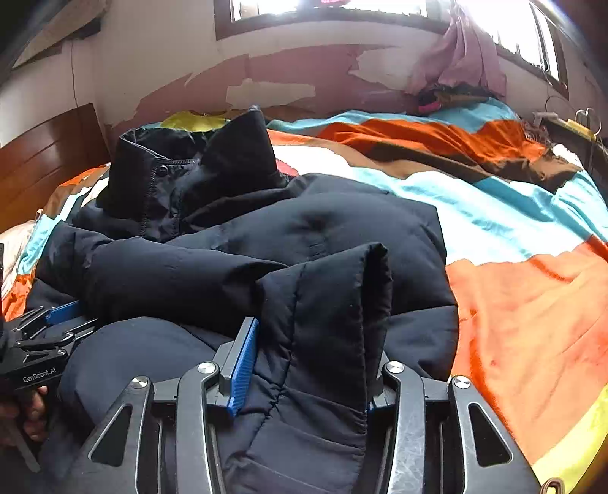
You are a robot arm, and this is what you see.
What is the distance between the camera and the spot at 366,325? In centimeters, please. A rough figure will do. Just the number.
9
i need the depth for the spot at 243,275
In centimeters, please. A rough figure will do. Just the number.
12
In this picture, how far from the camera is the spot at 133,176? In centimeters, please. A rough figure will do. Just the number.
22
